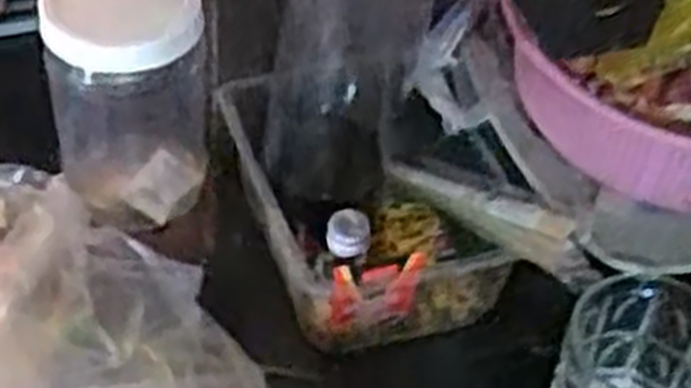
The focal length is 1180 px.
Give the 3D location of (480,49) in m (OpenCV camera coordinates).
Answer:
(0.079, -0.085, 0.697)

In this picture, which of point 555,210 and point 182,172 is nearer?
point 555,210

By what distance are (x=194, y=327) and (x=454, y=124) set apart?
7.51 inches

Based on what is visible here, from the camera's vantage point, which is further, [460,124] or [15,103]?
[15,103]

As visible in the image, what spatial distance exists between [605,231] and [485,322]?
4.08 inches

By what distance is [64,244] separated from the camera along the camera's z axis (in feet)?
2.23

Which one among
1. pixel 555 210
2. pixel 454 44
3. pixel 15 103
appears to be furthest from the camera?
pixel 15 103

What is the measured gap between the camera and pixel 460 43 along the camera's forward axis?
27.40 inches

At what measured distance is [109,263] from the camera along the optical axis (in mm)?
677

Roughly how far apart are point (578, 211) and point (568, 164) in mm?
37

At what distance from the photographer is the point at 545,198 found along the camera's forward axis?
64.4cm

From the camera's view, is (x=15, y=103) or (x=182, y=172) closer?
(x=182, y=172)

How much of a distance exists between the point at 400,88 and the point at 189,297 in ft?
0.56

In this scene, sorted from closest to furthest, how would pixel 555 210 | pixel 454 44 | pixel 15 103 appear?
1. pixel 555 210
2. pixel 454 44
3. pixel 15 103

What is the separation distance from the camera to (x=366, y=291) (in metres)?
0.63

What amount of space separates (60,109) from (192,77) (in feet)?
0.28

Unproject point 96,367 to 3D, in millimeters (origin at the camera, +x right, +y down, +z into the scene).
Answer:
(-128, 90, 606)

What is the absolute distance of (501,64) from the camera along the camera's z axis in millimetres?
695

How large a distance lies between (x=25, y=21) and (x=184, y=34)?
10.22 inches

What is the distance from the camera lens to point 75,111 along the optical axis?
0.70 m

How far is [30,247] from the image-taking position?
647 millimetres

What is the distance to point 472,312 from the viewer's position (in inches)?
27.49

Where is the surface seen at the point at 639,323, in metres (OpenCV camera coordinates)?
(0.147, 0.065, 0.598)
